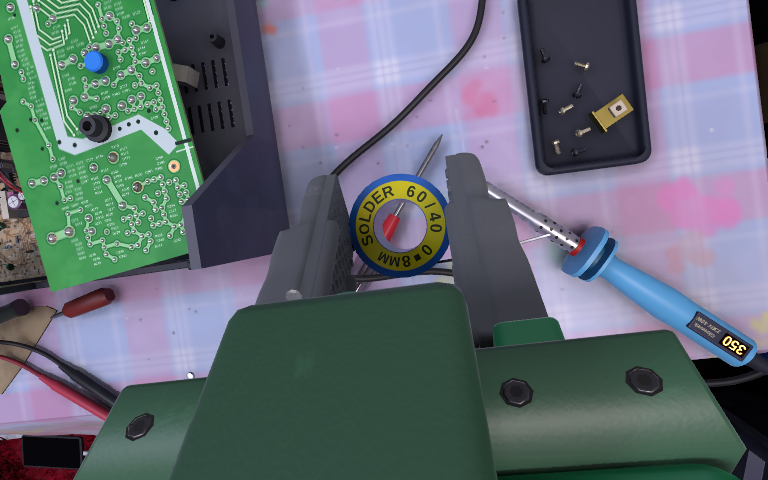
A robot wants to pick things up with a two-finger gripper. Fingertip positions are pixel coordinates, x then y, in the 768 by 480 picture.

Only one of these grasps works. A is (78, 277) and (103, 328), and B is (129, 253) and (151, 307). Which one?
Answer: A

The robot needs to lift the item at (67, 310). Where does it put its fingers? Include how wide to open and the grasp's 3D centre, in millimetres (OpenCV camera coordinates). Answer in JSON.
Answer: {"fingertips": [[76, 284], [92, 326]], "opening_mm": 35, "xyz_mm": [-235, 51, 351]}

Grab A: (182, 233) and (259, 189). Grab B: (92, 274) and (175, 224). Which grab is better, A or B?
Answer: A

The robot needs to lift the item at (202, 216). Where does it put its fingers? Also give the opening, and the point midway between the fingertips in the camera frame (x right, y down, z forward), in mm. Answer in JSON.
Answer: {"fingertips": [[177, 266], [268, 192]], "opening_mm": 63, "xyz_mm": [-84, -5, 232]}

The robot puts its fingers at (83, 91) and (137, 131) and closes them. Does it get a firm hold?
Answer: No

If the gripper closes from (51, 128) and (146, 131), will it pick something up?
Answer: Yes

